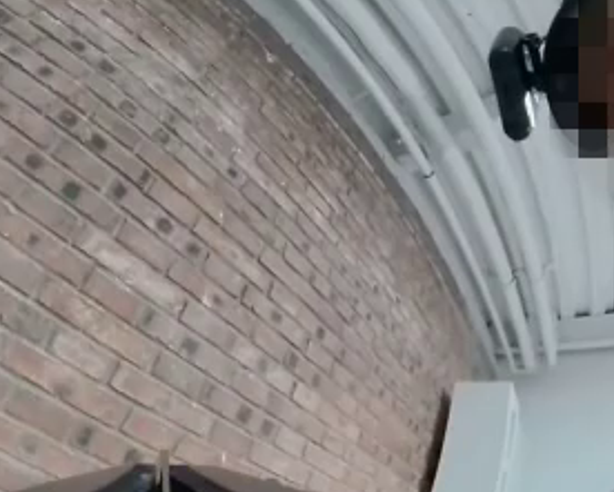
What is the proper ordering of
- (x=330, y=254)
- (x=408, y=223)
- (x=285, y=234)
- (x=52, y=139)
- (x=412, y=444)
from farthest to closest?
(x=408, y=223), (x=412, y=444), (x=330, y=254), (x=285, y=234), (x=52, y=139)

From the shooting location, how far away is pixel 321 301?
0.962 metres

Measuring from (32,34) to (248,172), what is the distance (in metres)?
0.594

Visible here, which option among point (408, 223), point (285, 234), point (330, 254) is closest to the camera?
point (285, 234)

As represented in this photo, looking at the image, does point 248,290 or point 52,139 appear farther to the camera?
point 248,290

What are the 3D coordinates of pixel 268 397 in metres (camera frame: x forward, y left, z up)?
(0.732, 0.071, -0.344)

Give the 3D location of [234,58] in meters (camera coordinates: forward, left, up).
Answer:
(0.963, 0.176, 0.567)

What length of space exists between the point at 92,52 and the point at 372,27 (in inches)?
36.88

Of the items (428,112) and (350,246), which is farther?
(428,112)

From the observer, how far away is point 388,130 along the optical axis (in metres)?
1.554

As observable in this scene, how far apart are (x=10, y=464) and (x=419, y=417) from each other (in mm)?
1434

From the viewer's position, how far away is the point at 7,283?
1.187 feet

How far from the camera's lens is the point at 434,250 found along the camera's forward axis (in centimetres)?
181.9

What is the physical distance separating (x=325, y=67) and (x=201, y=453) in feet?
4.700

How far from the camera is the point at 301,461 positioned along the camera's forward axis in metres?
0.777

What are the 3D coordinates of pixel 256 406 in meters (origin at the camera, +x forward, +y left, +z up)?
(0.701, 0.091, -0.354)

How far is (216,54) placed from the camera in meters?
0.908

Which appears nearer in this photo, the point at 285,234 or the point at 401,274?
the point at 285,234

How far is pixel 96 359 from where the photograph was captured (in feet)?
1.473

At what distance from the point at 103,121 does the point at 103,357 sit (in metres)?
0.469

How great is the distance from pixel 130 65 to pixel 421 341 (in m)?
1.427

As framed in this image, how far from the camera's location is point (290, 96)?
1127 millimetres

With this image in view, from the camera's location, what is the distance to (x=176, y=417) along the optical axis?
0.541 metres
